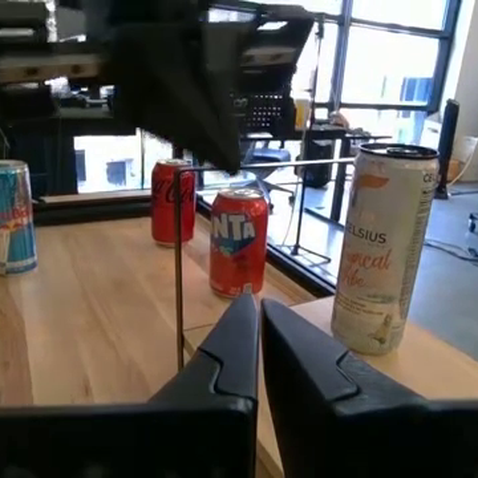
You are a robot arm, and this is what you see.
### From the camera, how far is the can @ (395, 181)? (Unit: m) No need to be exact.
Looks like 0.29m.

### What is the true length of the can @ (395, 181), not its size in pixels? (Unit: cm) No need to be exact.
Maybe 16cm.

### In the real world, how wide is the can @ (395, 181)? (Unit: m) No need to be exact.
0.05m

